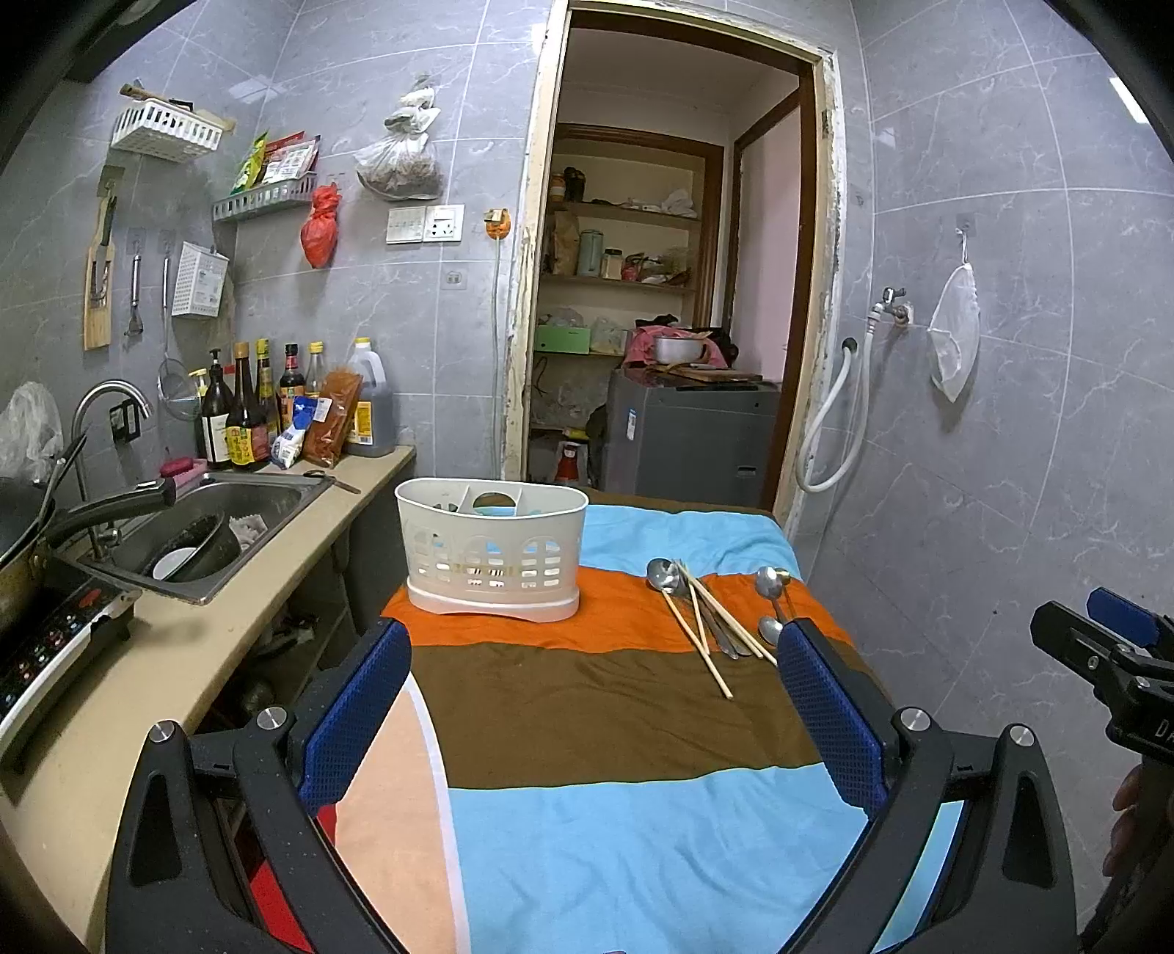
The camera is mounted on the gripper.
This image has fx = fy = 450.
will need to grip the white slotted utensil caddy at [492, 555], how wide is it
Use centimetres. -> 17.8 cm
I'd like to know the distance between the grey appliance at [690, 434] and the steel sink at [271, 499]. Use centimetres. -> 118.1 cm
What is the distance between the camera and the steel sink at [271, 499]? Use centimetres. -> 72.1 cm
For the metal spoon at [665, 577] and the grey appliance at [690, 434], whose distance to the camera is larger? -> the grey appliance
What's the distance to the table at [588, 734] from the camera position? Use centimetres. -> 31.6 cm
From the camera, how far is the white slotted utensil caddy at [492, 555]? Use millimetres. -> 415 mm
